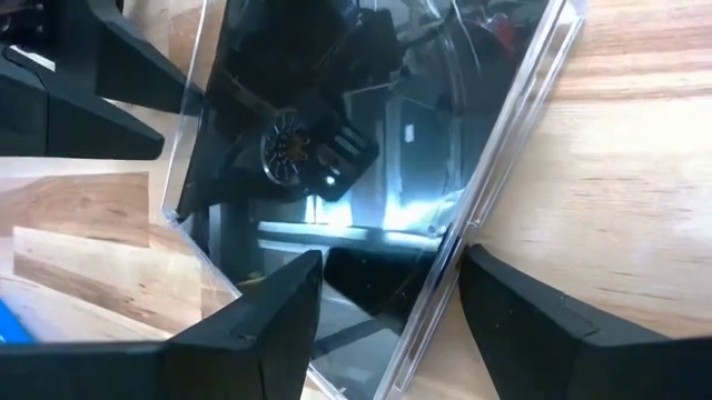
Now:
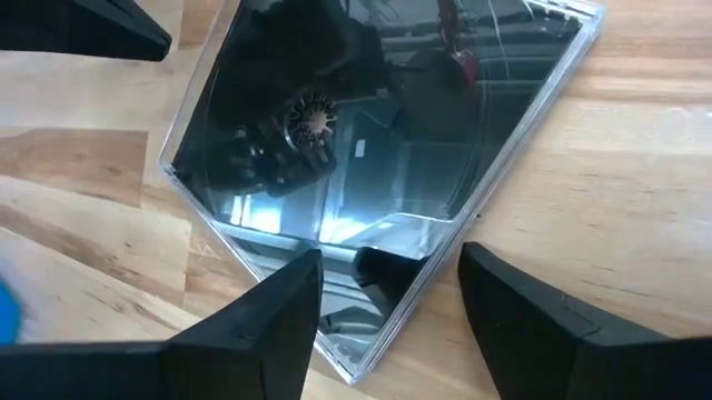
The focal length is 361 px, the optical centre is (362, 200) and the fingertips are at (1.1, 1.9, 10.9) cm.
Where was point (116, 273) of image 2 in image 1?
[133, 315]
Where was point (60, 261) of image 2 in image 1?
[79, 307]
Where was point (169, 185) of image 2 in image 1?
[172, 228]
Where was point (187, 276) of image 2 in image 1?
[203, 312]
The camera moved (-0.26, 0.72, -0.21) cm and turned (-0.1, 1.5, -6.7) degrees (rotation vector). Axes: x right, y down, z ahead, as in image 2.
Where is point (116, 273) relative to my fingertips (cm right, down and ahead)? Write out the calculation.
Match in image 1: (133, 315)
Lens distortion: small
Corrected for the turn = (133, 315) rotated by (0.1, -1.5, 6.7) degrees = (108, 288)
Disparity in y = 288 - 273 = 15 px
Pixels from centre = 288 - 200 = 88 px
Depth = (focal length * move down - pixels from centre * move ahead) / disparity = (361 * 0.72 - 88 * (-0.21)) / 15 = (259.92 - (-18.48)) / 15 = 278.4 / 15 = 18.6 cm
Right of the camera ≈ -12.9 cm
Down from the camera ≈ 3.8 cm
From the fingertips = (right, down, depth) - fingertips = (-12.9, 3.8, 18.6) - (1.1, 1.9, 10.9) = (-14.0, 1.9, 7.7) cm
If I closed now, would that point be between the fingertips? no
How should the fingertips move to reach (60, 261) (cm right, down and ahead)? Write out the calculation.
Match in image 1: (79, 307)
Lens distortion: small
Corrected for the turn = (79, 307) rotated by (0.1, -1.5, 6.7) degrees = (53, 274)
Disparity in y = 274 - 261 = 13 px
Pixels from centre = 274 - 200 = 74 px
Depth = (focal length * move down - pixels from centre * move ahead) / disparity = (361 * 0.72 - 74 * (-0.21)) / 13 = (259.92 - (-15.54)) / 13 = 275.46 / 13 = 21.2 cm
Right of the camera ≈ -18.0 cm
Down from the camera ≈ 3.7 cm
From the fingertips = (right, down, depth) - fingertips = (-18.0, 3.7, 21.2) - (1.1, 1.9, 10.9) = (-19.1, 1.8, 10.3) cm
If I closed now, would that point be between the fingertips? no
